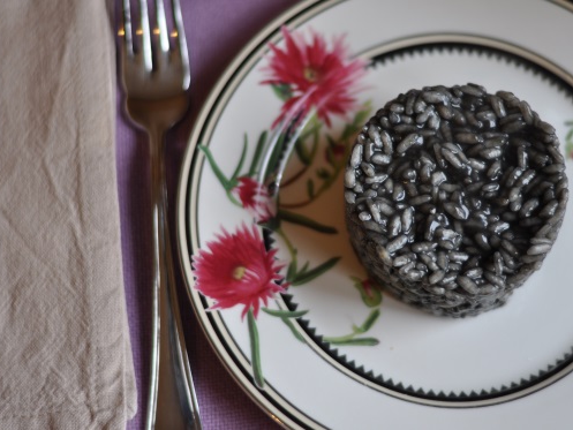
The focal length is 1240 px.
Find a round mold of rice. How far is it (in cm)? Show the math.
Location: (454, 196)
Edge pixels: (417, 307), (496, 92)
Span in the image = sqrt((496 - 417)^2 + (307 - 92)^2) = 229 px
Physical span: about 8.2 cm
Distance from the camera = focal length * physical span / span in the image = 1240 * 8.2 / 229 = 44.4 cm
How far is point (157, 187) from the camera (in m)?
0.471
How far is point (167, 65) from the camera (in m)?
0.485
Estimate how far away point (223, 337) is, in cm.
44.9
